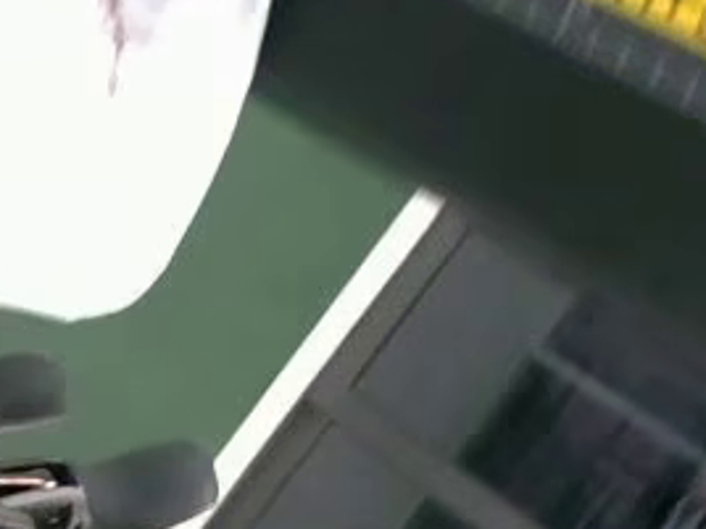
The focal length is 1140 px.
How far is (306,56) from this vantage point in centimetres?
32.4

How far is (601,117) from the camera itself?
0.294 m

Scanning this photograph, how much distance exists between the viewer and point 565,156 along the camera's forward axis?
0.968ft

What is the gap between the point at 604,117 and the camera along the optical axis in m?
0.294

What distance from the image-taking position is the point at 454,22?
31.2cm
